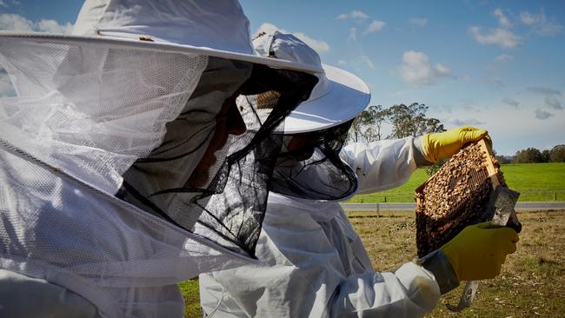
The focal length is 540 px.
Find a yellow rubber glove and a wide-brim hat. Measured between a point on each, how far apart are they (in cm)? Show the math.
Yellow rubber glove: pixel (480, 250), depth ≈ 125.5 cm
Wide-brim hat: pixel (325, 94), depth ≈ 141.4 cm
Offset across the image ≈ 51.7 cm
Depth offset = 141.4 − 125.5 = 15.9 cm
Distance = √(offset across the image² + depth offset²) = √(51.7² + 15.9²) = 54.1 cm
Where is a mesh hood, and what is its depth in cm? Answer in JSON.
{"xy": [308, 159], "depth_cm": 137.5}
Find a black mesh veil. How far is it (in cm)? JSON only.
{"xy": [225, 156], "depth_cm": 98.5}
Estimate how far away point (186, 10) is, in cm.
87.4
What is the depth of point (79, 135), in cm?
82.8
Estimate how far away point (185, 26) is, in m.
0.87
